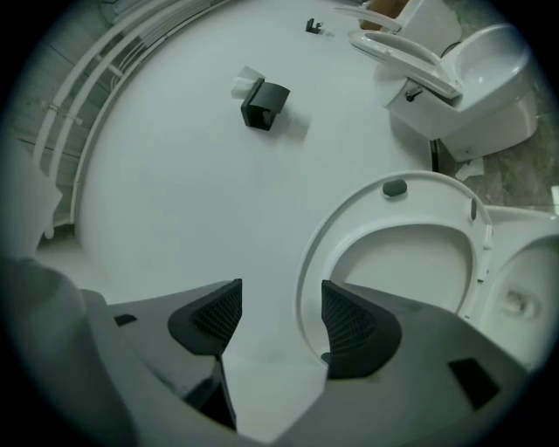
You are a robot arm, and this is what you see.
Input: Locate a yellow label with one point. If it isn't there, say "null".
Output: null
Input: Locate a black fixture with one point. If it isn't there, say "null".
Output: (265, 104)
